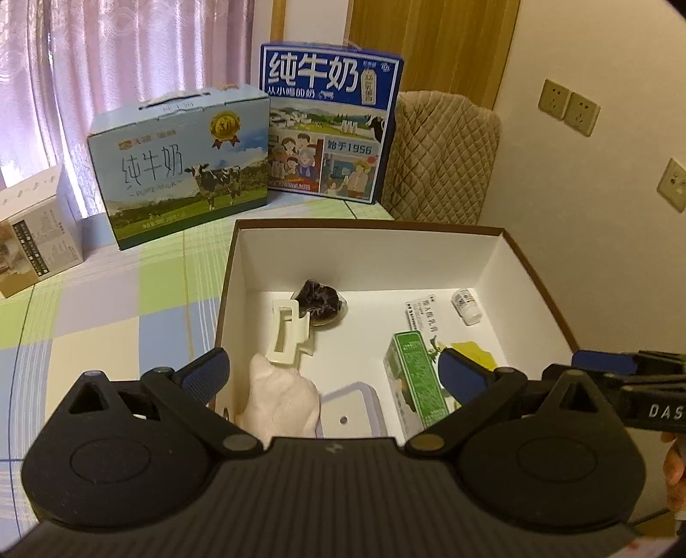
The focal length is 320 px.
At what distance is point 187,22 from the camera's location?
0.85 meters

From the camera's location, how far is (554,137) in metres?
0.62

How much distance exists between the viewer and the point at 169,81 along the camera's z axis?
1003 millimetres

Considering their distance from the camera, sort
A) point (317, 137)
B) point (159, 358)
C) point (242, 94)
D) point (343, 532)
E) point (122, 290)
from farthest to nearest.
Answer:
point (317, 137), point (242, 94), point (122, 290), point (159, 358), point (343, 532)

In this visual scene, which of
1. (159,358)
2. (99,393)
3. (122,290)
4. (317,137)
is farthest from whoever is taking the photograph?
(317,137)

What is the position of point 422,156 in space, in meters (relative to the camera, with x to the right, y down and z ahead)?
(0.201, -0.270, 0.685)

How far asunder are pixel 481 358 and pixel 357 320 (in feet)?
0.54

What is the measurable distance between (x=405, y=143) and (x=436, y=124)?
4.04 inches

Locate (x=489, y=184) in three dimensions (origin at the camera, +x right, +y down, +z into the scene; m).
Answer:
(0.473, -0.273, 0.870)

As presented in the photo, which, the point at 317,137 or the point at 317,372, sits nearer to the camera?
the point at 317,372

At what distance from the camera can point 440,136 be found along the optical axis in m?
0.68

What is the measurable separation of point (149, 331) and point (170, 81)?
1163 millimetres

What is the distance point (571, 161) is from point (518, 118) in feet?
0.65

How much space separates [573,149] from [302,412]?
0.82m

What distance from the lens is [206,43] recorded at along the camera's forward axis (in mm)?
940

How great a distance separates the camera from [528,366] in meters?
0.33

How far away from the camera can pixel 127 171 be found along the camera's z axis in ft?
1.19

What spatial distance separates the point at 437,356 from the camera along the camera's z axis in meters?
0.33

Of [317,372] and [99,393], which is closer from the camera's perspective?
[99,393]

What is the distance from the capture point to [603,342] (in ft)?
2.01

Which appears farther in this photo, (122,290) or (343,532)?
(122,290)

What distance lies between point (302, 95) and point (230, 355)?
1.354 ft

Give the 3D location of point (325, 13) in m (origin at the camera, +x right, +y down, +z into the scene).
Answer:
(-0.020, -0.554, 0.517)
